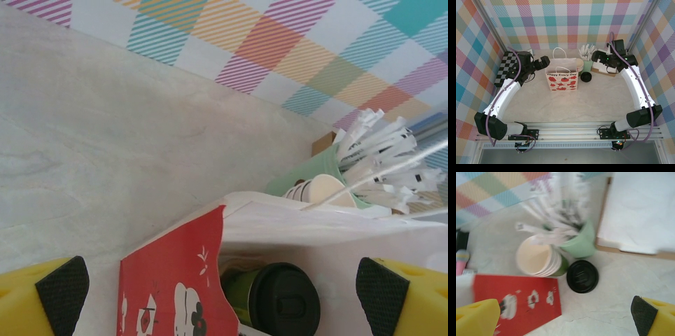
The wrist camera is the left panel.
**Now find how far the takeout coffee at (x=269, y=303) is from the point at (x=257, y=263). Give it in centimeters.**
Close to 10.3 centimeters.

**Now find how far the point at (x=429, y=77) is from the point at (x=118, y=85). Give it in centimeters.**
Close to 63.1 centimeters.

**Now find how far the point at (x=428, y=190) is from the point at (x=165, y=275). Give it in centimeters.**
Close to 32.8 centimeters.

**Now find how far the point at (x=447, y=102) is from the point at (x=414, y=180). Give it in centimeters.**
Close to 48.2 centimeters.

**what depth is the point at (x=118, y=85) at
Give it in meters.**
Its depth is about 0.440 meters.

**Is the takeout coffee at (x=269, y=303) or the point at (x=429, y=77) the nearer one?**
It looks like the takeout coffee at (x=269, y=303) is nearer.

